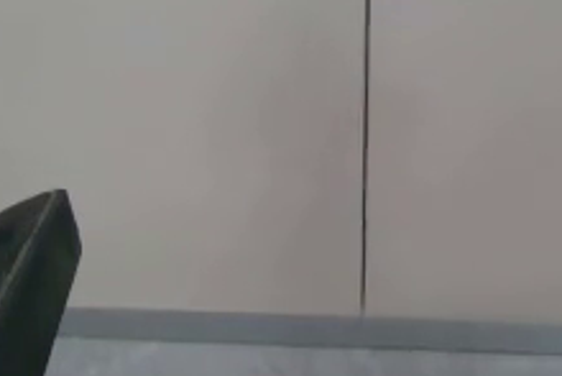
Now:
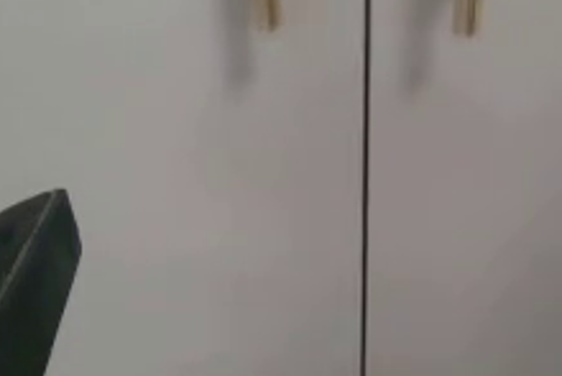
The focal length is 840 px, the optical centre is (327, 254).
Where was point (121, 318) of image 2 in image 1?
[188, 106]
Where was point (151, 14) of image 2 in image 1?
out of view
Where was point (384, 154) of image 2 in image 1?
out of view
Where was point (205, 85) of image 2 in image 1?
out of view
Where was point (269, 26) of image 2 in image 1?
out of view
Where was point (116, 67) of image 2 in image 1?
out of view
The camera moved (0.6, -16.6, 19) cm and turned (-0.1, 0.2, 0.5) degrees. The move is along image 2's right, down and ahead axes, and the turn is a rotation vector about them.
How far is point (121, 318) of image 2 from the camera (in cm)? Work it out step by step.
Same point in image 1: (188, 106)
Lens distortion: small
Corrected for the turn = (188, 106) rotated by (0.1, -0.2, -0.5) degrees = (184, 106)
Parallax in y = 106 - 318 = -212 px
Pixels from centre = 106 - 254 = -148 px
Depth = (focal length * move down - pixels from centre * move ahead) / parallax = (840 * (-16.6) - (-148) * 19) / (-212) = (-13944 - (-2812)) / (-212) = -11132 / (-212) = 52.5 cm
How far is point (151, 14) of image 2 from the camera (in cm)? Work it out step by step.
Same point in image 1: out of view, so can't triangulate
Depth by eye: about 37.1 cm
